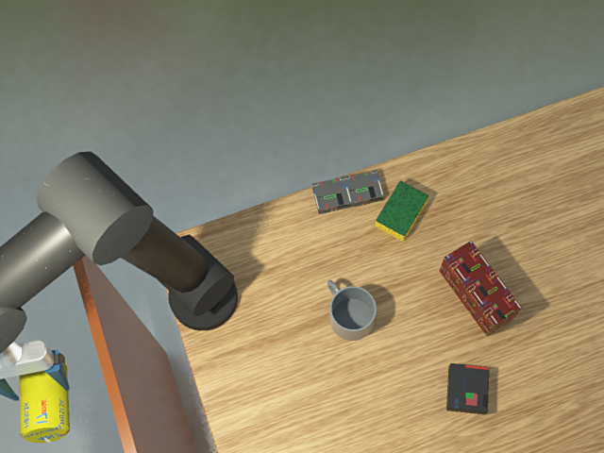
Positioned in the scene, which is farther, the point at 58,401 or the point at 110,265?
the point at 110,265

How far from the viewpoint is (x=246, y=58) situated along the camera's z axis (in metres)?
2.949

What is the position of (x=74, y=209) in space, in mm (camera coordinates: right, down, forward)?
(-286, -21, 1091)

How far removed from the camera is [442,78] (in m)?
2.896

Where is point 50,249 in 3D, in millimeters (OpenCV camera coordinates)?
(-322, 30, 1113)

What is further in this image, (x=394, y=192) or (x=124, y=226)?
(x=394, y=192)

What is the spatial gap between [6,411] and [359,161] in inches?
51.71

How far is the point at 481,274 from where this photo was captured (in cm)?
164.5

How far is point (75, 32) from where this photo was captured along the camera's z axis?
3.008 metres

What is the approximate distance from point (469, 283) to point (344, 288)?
235 millimetres

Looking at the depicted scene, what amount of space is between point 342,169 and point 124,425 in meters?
1.426

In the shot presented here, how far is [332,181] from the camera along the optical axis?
179.2cm

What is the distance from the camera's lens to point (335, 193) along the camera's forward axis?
178.2 centimetres

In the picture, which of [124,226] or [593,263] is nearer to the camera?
[124,226]

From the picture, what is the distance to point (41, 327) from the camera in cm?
263.1

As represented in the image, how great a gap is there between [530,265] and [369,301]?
339mm

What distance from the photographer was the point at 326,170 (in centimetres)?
278.9
